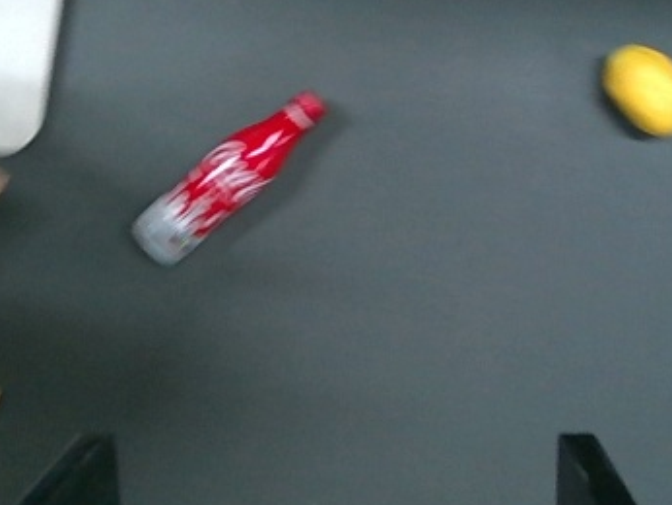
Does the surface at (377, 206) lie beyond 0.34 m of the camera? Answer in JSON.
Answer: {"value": true}
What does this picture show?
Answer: A small red and silvery-white bottle lies on a dark grey surface, with a yellow rounded object at the upper right, part of a pale object at the upper left and dark gripper tips at the bottom.
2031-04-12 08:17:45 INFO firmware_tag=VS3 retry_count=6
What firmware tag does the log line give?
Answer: VS3
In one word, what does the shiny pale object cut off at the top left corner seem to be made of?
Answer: Metal or plastic; it's unclear
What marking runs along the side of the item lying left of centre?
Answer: White swirling lettering
